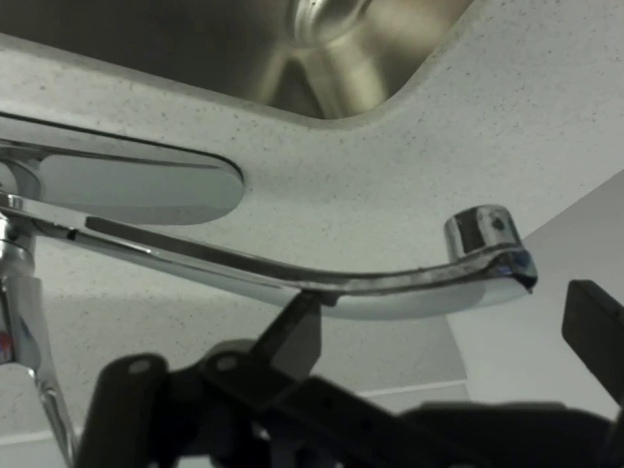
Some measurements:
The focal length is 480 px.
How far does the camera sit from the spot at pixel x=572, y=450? Depth: 82 millimeters.
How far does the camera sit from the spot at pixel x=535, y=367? Depth: 490 millimeters.
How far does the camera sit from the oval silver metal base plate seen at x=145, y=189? Depth: 271 millimeters.
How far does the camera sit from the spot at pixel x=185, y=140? Depth: 264 millimeters.
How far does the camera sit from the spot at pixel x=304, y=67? Depth: 340 millimeters.
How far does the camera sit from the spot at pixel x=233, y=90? Depth: 288 millimeters.
